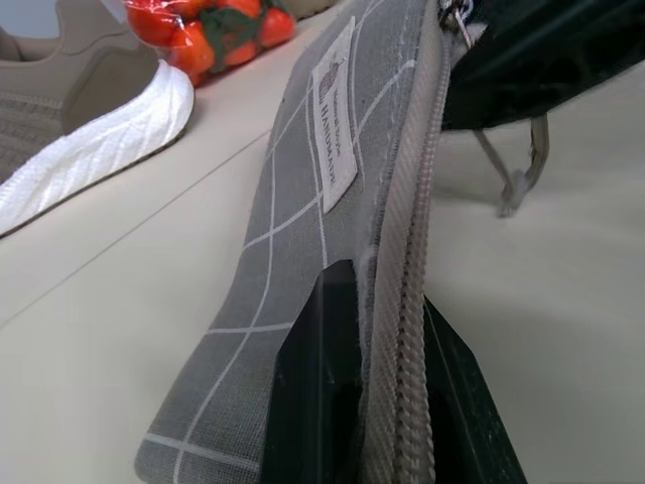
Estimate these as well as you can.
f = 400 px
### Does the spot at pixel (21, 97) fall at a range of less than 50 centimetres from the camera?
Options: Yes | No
Yes

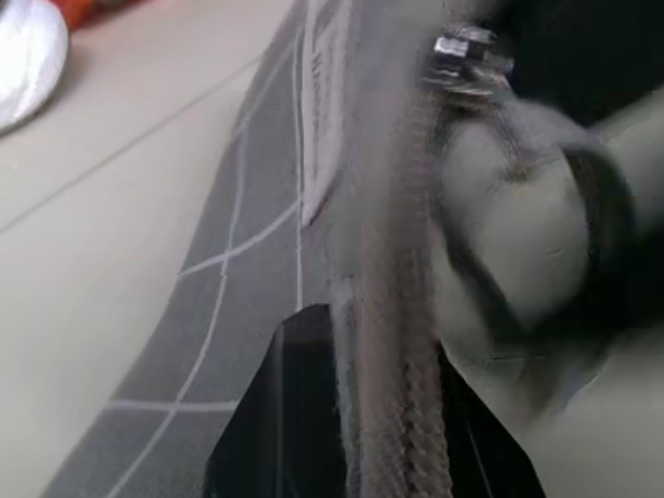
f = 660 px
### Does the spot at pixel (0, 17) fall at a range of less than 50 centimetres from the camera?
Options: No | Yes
Yes

